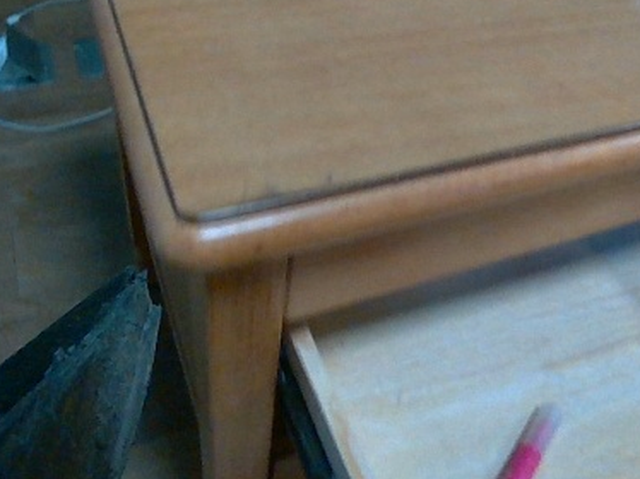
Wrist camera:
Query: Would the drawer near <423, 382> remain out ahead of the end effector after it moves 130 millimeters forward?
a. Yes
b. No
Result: a
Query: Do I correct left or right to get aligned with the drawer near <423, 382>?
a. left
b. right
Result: b
